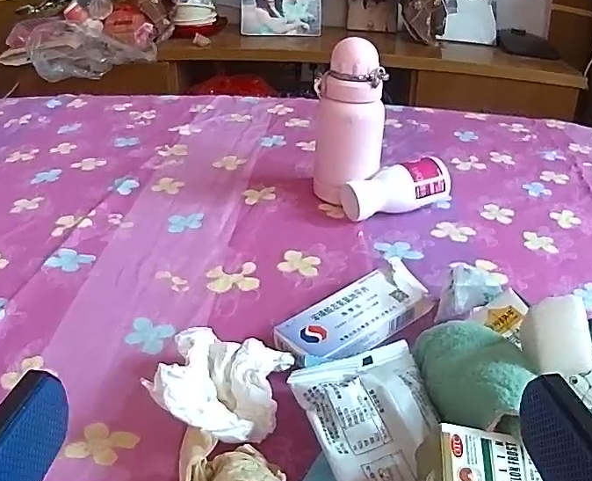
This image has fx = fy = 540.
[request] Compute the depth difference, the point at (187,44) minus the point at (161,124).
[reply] roughly 72.1 cm
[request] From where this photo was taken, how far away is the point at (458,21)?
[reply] roughly 166.5 cm
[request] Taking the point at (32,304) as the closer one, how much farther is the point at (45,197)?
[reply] roughly 16.6 cm
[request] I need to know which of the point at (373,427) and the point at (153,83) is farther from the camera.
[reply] the point at (153,83)
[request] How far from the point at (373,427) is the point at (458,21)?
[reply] roughly 171.1 cm
